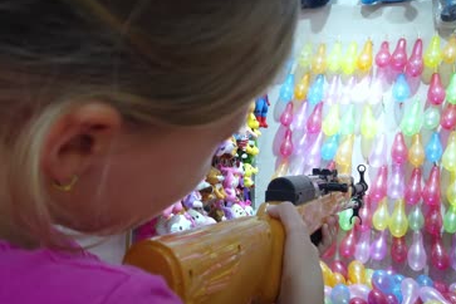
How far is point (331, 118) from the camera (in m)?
2.69
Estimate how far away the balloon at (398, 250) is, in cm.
255.1
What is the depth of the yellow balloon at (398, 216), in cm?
249.0
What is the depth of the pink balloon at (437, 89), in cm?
252.0
